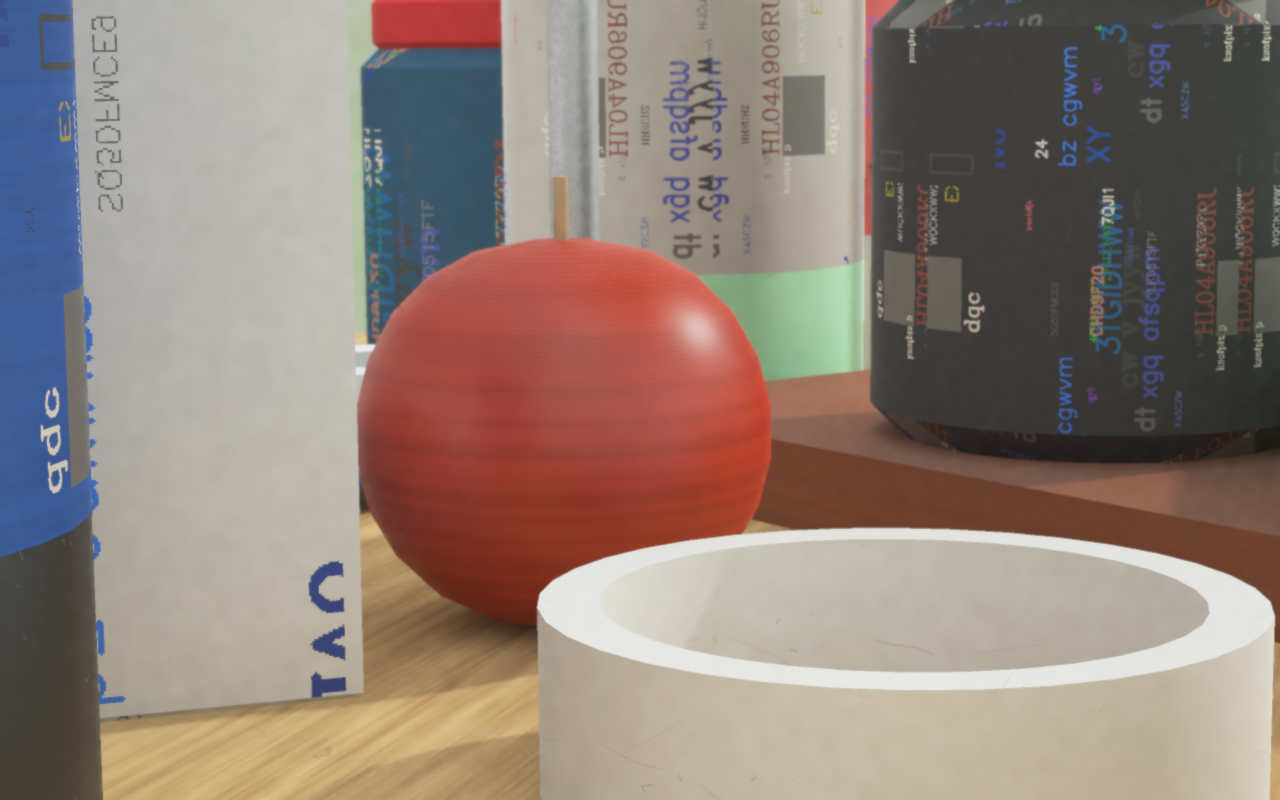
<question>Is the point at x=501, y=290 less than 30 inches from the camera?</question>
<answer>yes</answer>
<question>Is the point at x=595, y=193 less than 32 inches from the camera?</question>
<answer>yes</answer>
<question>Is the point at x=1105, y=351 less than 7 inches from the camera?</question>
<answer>no</answer>
